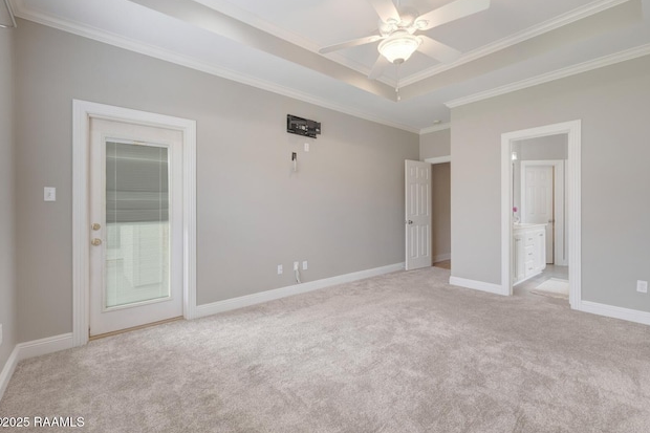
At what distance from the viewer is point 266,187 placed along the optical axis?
3686 millimetres

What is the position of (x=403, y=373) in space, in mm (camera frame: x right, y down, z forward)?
(553, 1111, 2042)

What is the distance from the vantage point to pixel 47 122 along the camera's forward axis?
2389 mm

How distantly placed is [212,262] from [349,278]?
2216 millimetres

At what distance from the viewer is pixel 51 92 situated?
7.91ft

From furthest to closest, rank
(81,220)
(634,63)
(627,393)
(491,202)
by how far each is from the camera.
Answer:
(491,202) → (634,63) → (81,220) → (627,393)

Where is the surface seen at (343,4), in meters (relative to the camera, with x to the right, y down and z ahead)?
(0.17, -1.91, 2.63)

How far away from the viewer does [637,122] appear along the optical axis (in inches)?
116

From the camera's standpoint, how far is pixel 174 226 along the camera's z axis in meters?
3.09

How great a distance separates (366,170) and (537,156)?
4.06m

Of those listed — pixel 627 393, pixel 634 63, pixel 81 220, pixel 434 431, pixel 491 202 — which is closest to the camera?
pixel 434 431

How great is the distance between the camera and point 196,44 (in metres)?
2.81

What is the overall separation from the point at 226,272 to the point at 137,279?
0.87 m

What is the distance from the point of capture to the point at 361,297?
3853 mm

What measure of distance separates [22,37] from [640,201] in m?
5.77

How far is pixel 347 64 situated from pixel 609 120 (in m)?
2.95

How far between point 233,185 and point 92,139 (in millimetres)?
1322

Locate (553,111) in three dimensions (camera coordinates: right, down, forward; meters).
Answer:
(2.75, -1.26, 3.50)

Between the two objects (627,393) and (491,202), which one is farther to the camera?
(491,202)

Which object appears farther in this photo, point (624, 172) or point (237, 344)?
point (624, 172)

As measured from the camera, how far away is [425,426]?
155cm

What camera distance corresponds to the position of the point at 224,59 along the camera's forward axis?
3.08 m

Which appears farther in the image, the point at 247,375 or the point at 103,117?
the point at 103,117
